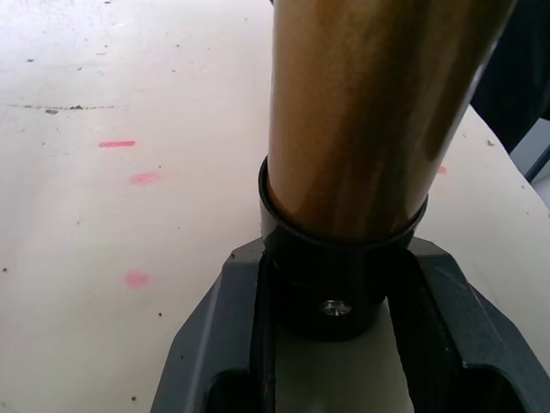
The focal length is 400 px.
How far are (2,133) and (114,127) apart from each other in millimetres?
35

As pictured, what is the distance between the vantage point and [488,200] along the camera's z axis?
0.127 metres

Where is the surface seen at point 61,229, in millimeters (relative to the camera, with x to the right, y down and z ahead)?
(-57, 6, 108)

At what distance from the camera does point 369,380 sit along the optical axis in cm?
8.5

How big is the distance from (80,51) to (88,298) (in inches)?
4.75

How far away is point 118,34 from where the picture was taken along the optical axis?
0.181m

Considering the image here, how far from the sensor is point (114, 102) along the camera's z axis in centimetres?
14.7

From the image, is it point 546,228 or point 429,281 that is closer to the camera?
point 429,281

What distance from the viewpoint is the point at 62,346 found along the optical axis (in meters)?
0.087

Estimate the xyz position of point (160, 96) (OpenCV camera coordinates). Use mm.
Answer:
(-43, -41, 151)

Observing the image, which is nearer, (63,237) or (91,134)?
(63,237)

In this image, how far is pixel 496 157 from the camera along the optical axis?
14.3cm

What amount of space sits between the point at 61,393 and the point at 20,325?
2.0 cm

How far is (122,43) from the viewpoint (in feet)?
0.579

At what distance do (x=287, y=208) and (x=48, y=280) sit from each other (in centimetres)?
6.6

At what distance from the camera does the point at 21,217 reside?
11.0 centimetres

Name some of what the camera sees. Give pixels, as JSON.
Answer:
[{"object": "pump", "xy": [371, 106]}]

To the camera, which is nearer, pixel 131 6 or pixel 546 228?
pixel 546 228
